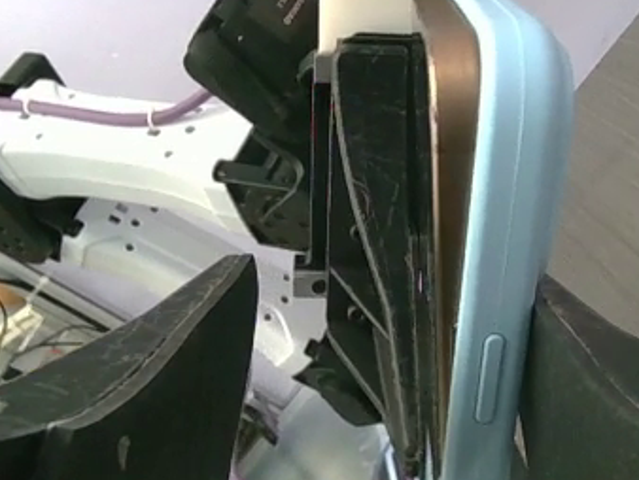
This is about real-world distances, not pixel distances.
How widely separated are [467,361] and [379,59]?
124mm

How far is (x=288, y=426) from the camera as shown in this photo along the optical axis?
92.2 cm

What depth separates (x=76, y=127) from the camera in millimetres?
445

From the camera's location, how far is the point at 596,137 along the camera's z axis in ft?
2.20

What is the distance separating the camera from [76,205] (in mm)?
522

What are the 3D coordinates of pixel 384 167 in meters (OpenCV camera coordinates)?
(0.019, -0.021, 0.216)

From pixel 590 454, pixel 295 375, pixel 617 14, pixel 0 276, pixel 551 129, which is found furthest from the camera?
pixel 0 276

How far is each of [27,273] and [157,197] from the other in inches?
18.89

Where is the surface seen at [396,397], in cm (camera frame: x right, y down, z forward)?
(2.2, 4.4, 21.0)

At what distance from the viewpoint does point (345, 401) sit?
1.815 ft

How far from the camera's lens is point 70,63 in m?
0.79

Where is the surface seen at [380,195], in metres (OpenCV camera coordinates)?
(0.018, -0.013, 0.214)

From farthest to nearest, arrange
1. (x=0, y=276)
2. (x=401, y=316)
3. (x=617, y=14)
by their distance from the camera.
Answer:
(x=0, y=276)
(x=617, y=14)
(x=401, y=316)

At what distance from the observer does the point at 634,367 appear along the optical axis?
0.280ft

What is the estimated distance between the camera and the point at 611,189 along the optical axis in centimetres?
60.4

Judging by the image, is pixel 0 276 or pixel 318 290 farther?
pixel 0 276

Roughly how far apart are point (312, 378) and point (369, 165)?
367 millimetres

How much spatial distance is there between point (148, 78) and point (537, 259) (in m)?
0.74

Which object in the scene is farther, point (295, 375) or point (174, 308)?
point (295, 375)

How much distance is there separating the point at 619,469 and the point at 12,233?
0.50 m

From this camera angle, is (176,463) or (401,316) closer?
(176,463)

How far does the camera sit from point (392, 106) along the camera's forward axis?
0.22 m

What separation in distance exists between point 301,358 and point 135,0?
43.0cm
